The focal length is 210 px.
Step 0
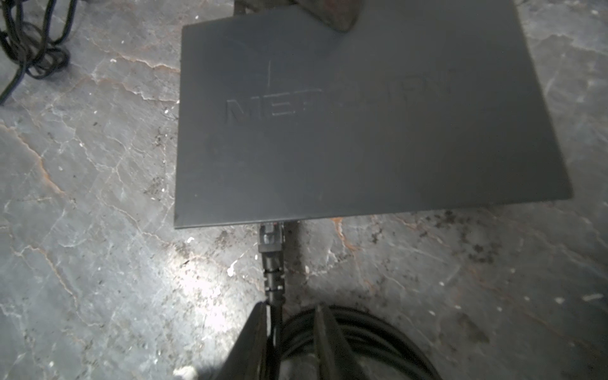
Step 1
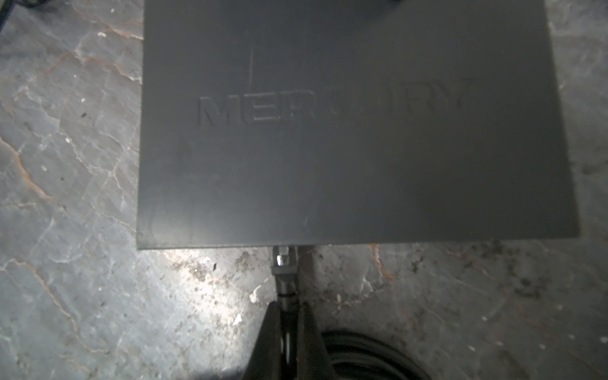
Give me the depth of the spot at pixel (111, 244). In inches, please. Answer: 4.3
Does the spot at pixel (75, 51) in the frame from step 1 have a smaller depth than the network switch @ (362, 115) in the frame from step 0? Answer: no
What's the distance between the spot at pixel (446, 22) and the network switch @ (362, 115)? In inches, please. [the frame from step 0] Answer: 2.3
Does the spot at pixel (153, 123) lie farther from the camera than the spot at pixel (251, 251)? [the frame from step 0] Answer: yes
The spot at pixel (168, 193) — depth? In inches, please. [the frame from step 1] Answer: 3.4
